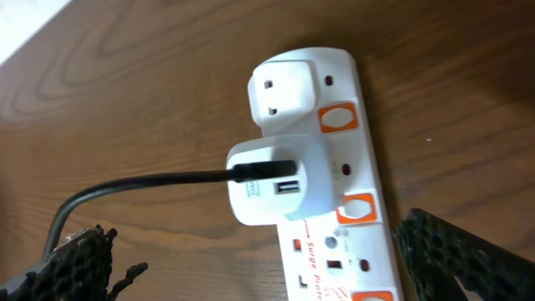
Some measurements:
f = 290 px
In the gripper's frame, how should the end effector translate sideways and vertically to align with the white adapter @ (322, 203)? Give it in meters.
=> Right: 0.040 m, then down: 0.022 m
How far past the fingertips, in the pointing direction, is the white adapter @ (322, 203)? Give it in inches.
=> Approx. 2.0 in
